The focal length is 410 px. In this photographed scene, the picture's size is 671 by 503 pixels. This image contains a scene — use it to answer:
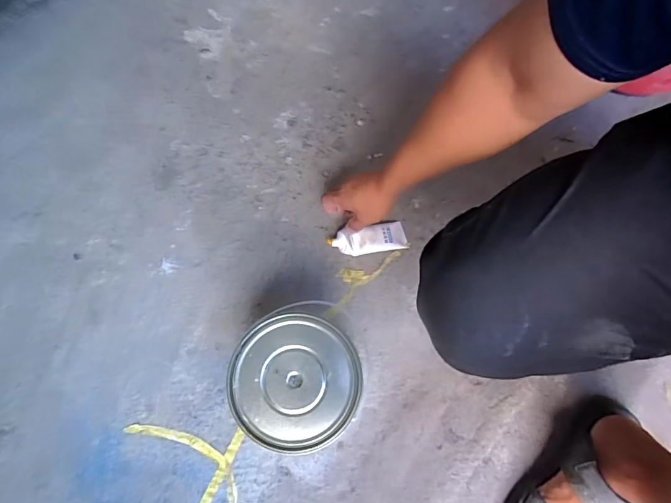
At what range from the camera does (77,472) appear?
1.984ft

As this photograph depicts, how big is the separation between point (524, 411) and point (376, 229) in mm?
358

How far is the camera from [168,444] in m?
0.612

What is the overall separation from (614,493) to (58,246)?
89.5 centimetres

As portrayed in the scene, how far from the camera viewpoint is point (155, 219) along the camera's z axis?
708 mm

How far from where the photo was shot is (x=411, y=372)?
642mm

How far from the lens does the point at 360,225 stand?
24.03 inches

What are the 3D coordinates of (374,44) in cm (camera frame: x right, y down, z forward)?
(8.0, -41.9, 82.7)

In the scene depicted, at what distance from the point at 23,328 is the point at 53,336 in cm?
5.4

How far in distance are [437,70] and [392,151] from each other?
209 millimetres

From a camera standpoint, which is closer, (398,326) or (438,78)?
(398,326)

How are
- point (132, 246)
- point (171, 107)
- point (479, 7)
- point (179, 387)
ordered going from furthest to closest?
point (479, 7)
point (171, 107)
point (132, 246)
point (179, 387)

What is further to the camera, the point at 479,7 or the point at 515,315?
the point at 479,7

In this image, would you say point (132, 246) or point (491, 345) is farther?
point (132, 246)

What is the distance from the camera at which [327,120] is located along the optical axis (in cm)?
76.8

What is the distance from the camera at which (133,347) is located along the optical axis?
2.127 ft

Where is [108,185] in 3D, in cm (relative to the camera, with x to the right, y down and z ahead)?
(-40.6, -11.8, 73.3)

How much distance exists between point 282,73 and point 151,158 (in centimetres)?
29.8

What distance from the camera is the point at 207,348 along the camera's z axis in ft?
2.123

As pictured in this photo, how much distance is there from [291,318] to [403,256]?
26.3 centimetres

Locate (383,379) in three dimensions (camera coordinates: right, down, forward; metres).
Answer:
(0.074, 0.200, 0.641)

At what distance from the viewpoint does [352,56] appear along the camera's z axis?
2.694 ft

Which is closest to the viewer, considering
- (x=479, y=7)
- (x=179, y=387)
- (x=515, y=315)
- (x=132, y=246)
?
(x=515, y=315)
